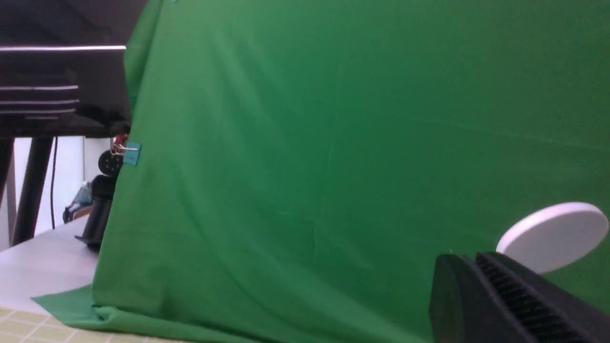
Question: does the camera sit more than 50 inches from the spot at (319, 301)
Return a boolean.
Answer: false

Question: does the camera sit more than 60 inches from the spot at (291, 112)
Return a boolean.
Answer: false

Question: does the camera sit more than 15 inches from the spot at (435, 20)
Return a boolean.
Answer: true

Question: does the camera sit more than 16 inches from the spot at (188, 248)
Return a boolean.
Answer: true

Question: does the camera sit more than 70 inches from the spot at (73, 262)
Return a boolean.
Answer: false

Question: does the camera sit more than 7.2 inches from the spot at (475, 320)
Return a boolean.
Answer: false

